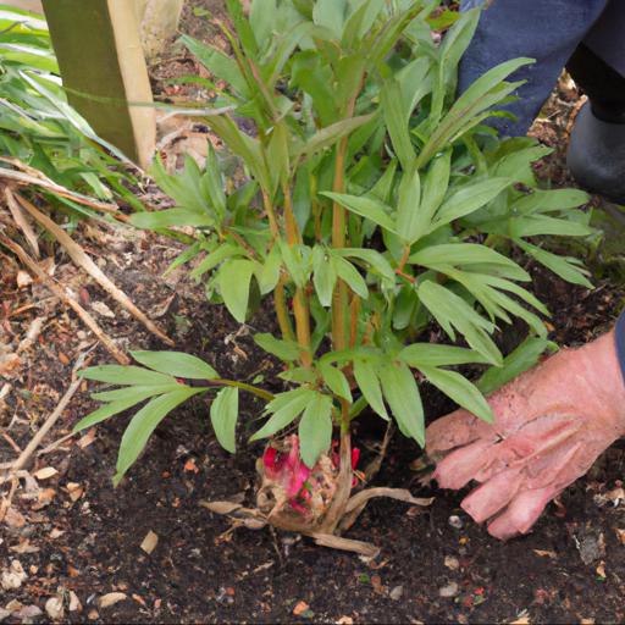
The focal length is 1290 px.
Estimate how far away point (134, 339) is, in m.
1.212
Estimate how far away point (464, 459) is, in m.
1.101
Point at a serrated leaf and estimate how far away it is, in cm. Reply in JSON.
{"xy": [147, 426], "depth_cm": 100.0}
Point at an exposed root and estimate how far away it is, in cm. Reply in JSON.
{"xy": [315, 503], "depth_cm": 107.1}
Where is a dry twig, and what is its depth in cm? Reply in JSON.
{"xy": [92, 267], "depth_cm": 123.4}
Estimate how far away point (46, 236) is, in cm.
126.4
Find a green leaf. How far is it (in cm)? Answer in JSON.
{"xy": [464, 256], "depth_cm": 95.0}
